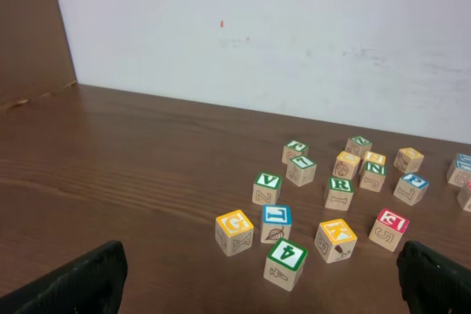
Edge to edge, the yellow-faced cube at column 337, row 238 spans 4 cm.
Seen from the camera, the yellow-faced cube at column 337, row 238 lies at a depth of 29 cm.
